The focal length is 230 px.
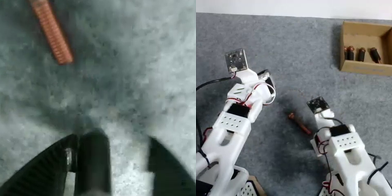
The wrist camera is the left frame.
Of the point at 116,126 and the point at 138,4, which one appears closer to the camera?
the point at 138,4

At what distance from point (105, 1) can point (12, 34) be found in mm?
45

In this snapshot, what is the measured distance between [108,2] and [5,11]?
0.150ft

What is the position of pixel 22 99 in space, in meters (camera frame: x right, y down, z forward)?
(-0.039, 0.001, 0.119)

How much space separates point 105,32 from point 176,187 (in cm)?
7.2

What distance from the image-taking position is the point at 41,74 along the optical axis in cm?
11.4

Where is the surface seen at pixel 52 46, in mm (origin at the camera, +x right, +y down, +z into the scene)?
(-20, -23, 105)

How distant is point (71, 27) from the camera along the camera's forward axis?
0.349ft

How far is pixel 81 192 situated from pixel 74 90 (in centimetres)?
4.8

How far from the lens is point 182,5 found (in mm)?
103

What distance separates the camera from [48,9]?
99 mm

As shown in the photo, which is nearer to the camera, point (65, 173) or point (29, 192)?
point (29, 192)

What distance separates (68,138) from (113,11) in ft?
0.207

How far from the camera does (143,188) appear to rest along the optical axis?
0.136 meters

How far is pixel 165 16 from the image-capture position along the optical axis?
4.14 inches

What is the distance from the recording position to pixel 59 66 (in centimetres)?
11.3

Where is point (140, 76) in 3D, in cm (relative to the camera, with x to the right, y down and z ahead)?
(2.1, -1.1, 11.4)

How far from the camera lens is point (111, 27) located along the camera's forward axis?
0.349ft

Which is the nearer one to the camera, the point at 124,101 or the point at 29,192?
the point at 29,192

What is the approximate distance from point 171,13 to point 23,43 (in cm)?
6.9

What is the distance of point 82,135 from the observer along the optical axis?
0.125 m
